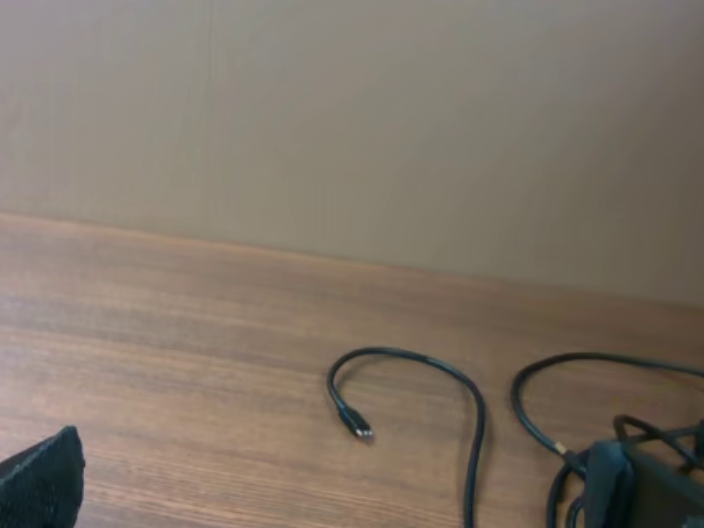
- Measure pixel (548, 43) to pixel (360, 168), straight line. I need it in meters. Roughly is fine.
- Looks like 0.23 metres.
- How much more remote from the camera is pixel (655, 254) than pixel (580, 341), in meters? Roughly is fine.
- It's 0.09 metres farther away.
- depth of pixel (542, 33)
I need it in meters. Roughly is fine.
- About 0.53 metres.
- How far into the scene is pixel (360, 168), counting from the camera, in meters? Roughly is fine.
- It's about 0.60 metres away.
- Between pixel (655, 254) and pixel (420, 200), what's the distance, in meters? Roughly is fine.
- The distance is about 0.28 metres.
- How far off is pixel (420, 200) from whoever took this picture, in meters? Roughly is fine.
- About 0.61 metres from the camera.
